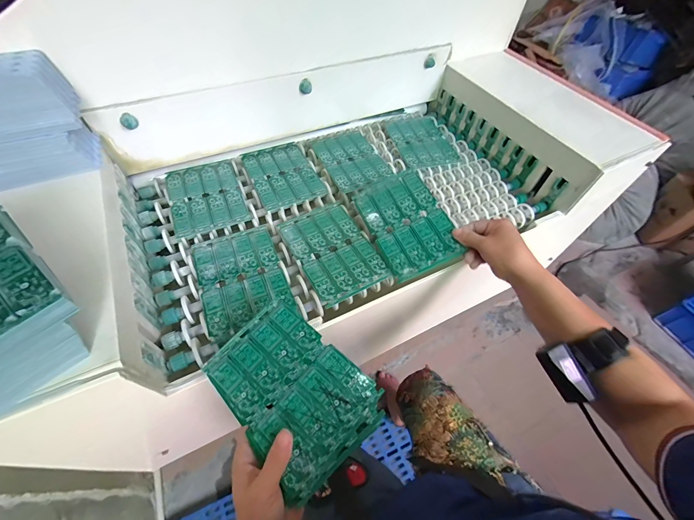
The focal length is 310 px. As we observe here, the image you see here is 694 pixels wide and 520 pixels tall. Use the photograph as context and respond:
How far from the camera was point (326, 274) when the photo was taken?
1.541 ft

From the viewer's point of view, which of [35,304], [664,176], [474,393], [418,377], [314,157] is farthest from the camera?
[664,176]

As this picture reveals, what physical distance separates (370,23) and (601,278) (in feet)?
5.704

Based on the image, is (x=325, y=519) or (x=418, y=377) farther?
(x=418, y=377)

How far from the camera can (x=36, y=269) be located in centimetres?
25.5

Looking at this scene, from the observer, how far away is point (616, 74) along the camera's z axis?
2004 mm

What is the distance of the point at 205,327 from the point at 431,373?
591 mm

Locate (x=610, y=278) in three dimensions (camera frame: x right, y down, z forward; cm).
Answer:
(144.1, 10.2, 169.9)

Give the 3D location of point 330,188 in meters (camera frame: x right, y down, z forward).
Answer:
(-0.032, -0.139, 0.599)

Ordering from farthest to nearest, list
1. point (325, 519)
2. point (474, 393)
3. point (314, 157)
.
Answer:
point (474, 393) → point (314, 157) → point (325, 519)

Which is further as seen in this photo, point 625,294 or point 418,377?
point 625,294

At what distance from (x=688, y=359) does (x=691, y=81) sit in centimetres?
157.5

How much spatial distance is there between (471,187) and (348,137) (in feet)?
0.930

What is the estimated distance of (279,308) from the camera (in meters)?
0.396

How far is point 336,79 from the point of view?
25.98 inches

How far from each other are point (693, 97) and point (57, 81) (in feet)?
8.953

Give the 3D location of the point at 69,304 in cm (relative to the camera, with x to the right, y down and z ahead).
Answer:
(-22.3, 3.5, 24.9)

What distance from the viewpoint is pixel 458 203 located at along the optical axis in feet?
1.950

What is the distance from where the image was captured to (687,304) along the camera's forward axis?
1.363m

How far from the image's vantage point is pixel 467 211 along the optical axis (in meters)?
0.590

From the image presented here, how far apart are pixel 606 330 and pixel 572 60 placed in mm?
2401

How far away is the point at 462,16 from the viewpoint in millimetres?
774

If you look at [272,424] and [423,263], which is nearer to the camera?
[272,424]
